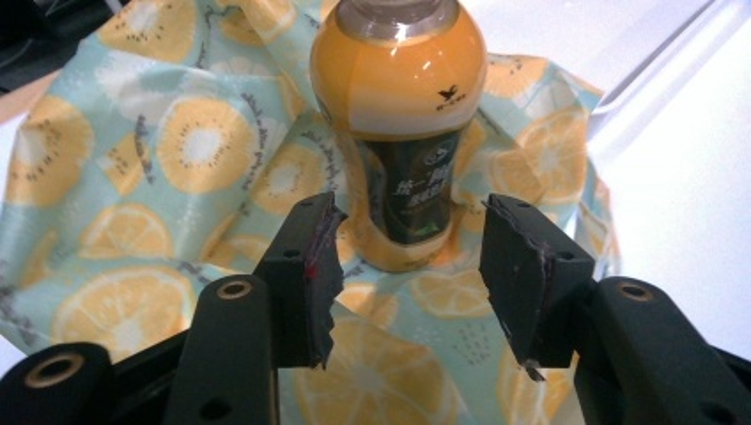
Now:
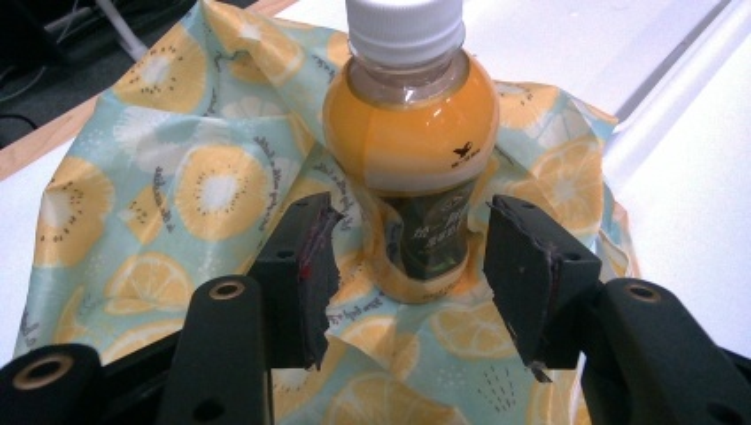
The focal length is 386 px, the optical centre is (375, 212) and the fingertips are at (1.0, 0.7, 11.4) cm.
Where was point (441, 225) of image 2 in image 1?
[425, 182]
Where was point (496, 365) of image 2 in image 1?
[473, 322]
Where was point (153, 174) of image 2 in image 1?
[135, 122]
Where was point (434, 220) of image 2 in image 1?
[418, 174]
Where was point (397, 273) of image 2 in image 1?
[379, 236]
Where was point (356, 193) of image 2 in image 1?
[340, 143]
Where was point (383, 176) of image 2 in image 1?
[367, 117]
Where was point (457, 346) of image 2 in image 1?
[435, 306]
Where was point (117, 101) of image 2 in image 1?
[101, 45]
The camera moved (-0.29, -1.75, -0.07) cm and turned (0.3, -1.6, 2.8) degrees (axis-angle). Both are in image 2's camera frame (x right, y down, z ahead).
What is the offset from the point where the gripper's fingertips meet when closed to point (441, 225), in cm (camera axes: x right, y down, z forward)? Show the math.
Match in image 1: (425, 182)
Lens distortion: small
Corrected for the turn = (425, 182) rotated by (-0.3, 1.6, -2.8) degrees = (434, 181)
Shift in y = 181 − 225 = -44 px
Pixels from centre = 181 − 212 = -31 px
Depth = (focal length × move down − pixels from centre × move ahead) / shift = (386 × (-1.75) − (-31) × (-0.07)) / (-44) = (-675.5 − 2.17) / (-44) = -677.67 / (-44) = 15.4 cm
Right of the camera = (x − centre x) × depth / focal length = (441 − 375) × 15.4 / 386 = 2.6 cm
Down from the camera = (y − centre y) × depth / focal length = (225 − 212) × 15.4 / 386 = 0.5 cm
Offset = (right, down, depth) − fingertips = (2.6, 0.5, 15.4) − (1.0, 0.7, 11.4) = (1.6, -0.2, 4.0) cm
If I closed now, would that point be between the fingertips? no
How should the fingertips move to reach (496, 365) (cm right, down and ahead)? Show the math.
Match in image 1: (473, 322)
Lens distortion: small
Corrected for the turn = (473, 322) rotated by (-0.3, 1.6, -2.8) degrees = (490, 320)
Shift in y = 320 − 365 = -45 px
Pixels from centre = 320 − 212 = 108 px
Depth = (focal length × move down − pixels from centre × move ahead) / shift = (386 × (-1.75) − 108 × (-0.07)) / (-45) = (-675.5 − (-7.56)) / (-45) = -667.94 / (-45) = 14.8 cm
Right of the camera = (x − centre x) × depth / focal length = (496 − 375) × 14.8 / 386 = 4.6 cm
Down from the camera = (y − centre y) × depth / focal length = (365 − 212) × 14.8 / 386 = 5.9 cm
Offset = (right, down, depth) − fingertips = (4.6, 5.9, 14.8) − (1.0, 0.7, 11.4) = (3.6, 5.2, 3.4) cm
If I closed now, would that point be between the fingertips? no
